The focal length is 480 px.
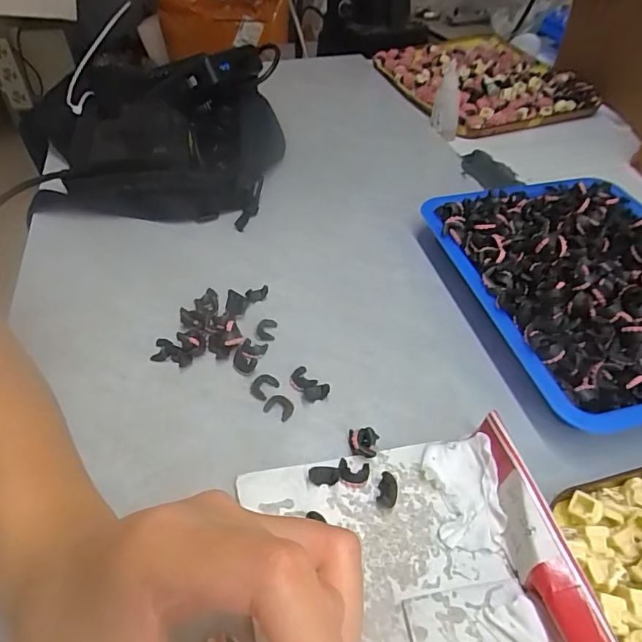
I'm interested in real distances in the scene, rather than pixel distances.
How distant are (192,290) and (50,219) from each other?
0.17 m

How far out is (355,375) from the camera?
293 millimetres

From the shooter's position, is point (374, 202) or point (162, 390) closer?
point (162, 390)

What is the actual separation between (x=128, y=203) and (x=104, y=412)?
0.20 metres

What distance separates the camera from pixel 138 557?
0.413 feet

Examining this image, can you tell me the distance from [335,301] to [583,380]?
16.1cm

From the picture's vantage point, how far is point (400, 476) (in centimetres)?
24.4

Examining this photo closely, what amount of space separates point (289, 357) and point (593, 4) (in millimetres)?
546

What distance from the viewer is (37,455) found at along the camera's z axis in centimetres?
21.3

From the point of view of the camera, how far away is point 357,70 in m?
0.64

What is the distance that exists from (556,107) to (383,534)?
51.9 centimetres

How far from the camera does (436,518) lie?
0.23m

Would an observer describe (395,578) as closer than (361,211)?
Yes

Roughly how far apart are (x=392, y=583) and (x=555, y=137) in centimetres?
50.4

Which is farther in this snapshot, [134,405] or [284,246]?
[284,246]

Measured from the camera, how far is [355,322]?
0.32 meters

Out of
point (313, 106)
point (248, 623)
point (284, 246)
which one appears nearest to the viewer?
point (248, 623)

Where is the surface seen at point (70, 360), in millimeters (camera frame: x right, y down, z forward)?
(-154, 25, 294)

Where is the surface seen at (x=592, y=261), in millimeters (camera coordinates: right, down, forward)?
(176, -39, 309)

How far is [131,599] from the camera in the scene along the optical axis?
127 mm

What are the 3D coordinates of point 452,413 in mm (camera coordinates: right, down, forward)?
(75, 53, 273)

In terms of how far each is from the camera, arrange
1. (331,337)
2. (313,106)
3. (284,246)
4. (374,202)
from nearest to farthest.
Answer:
(331,337) → (284,246) → (374,202) → (313,106)

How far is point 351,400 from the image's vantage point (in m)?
0.28
